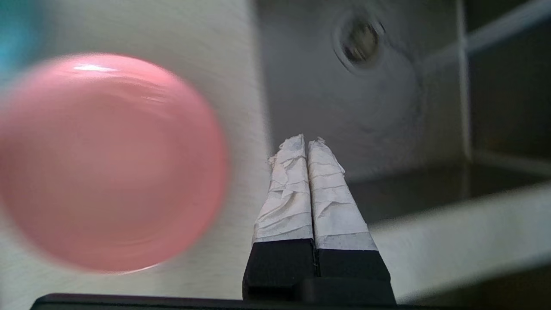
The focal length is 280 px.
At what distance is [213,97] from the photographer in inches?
11.42

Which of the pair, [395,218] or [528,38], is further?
[528,38]

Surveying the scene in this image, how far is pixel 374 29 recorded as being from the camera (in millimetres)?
570

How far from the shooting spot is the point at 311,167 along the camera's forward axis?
3.95 inches

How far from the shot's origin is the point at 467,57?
23.33 inches

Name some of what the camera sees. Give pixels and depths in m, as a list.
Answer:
- plate (107, 163): 0.267 m
- sink (388, 107): 0.585 m

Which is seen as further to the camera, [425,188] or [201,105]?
[425,188]

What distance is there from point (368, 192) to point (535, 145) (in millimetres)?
307

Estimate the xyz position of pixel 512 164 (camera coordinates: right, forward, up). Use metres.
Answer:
(0.445, 0.528, -0.011)

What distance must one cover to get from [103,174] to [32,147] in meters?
0.06

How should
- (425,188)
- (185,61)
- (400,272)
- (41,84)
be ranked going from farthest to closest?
1. (425,188)
2. (400,272)
3. (185,61)
4. (41,84)

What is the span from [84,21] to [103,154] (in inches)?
4.81

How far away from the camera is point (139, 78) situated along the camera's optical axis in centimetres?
25.7

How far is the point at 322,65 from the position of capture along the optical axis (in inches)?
21.64

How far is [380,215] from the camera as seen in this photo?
38.9cm

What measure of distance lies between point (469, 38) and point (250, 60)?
21.13 inches

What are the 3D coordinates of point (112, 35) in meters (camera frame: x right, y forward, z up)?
(-0.153, 0.263, 0.115)

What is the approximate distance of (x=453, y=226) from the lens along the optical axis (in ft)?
1.22
